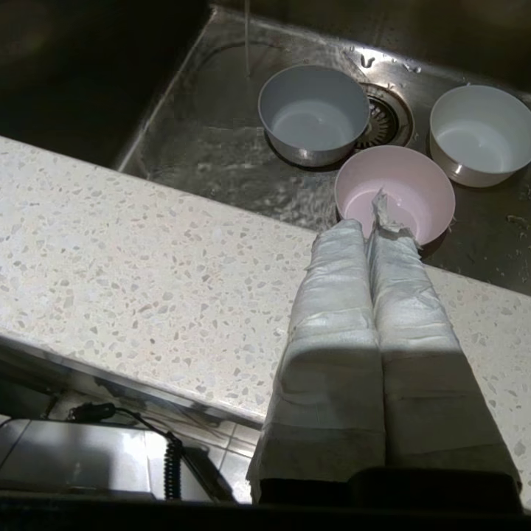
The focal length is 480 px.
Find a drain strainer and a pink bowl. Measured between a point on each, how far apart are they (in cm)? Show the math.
Drain strainer: pixel (389, 130), depth ≈ 56.7 cm
Pink bowl: pixel (389, 168), depth ≈ 52.6 cm
Difference across the image ≈ 5.5 cm
Depth difference = 56.7 − 52.6 = 4.1 cm
Distance = √(difference across the image² + depth difference²) = √(5.5² + 4.1²) = 6.9 cm
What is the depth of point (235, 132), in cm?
56.1
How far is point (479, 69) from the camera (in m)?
0.594
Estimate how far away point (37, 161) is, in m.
0.251
